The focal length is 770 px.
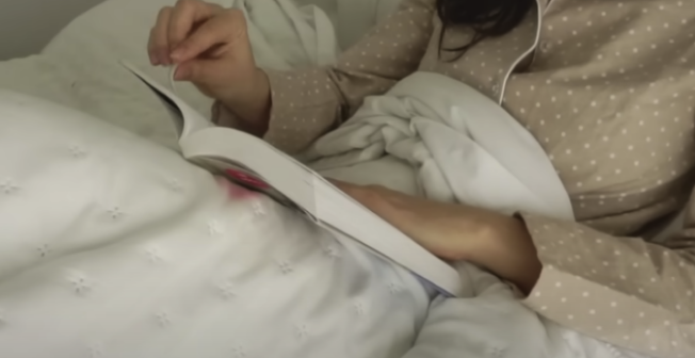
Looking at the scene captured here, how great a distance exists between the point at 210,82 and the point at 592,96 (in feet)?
1.53

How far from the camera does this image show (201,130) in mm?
723

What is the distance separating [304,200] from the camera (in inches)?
26.6

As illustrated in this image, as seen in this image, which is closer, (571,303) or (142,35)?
(571,303)

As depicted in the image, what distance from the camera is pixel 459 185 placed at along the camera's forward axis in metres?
0.81

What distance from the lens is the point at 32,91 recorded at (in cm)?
137

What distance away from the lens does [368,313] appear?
720mm

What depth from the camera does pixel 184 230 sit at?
0.67m

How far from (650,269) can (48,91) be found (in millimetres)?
1086

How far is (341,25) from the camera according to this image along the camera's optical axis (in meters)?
1.41

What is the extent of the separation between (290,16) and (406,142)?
0.51m

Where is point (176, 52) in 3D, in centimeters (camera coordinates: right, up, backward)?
(-20, 15, -90)

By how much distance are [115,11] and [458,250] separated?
1041 mm

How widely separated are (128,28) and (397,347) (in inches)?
39.2

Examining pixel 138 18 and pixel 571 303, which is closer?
pixel 571 303

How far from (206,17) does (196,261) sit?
39cm

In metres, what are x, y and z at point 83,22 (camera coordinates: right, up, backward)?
(-0.53, 0.32, -1.53)

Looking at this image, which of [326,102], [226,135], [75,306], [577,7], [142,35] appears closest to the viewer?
[75,306]

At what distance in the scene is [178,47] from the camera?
91cm

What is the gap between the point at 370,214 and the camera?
0.69 meters

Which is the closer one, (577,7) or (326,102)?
(577,7)

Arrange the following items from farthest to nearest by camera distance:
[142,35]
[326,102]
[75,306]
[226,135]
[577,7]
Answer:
[142,35], [326,102], [577,7], [226,135], [75,306]

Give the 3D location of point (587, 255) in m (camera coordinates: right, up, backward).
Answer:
(0.22, -0.07, -0.73)
